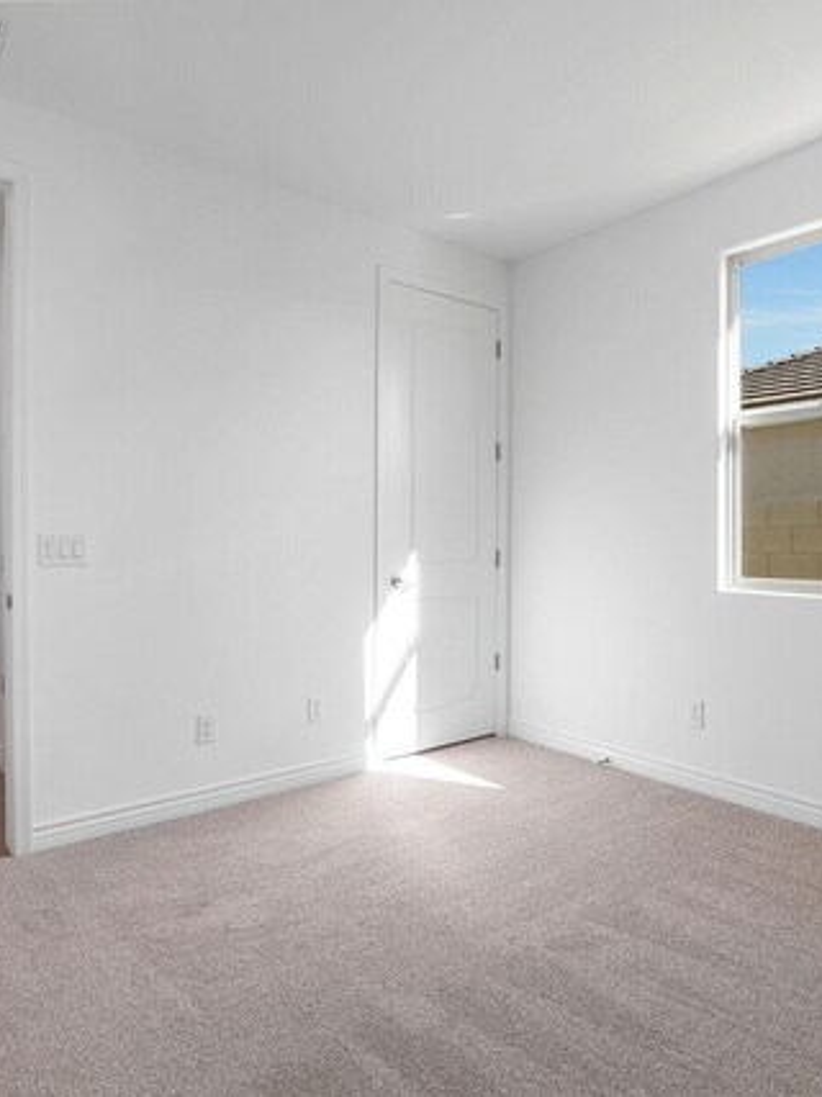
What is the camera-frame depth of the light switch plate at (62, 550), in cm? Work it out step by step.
Edge pixels: (37, 550), (87, 550)
True size across the view ≈ 17.9 cm
Apparent size = 87 − 37 = 50 px
Focal length ≈ 810 px
Distance = focal length × true size / apparent size = 810 × 17.9 / 50 = 290.0 cm
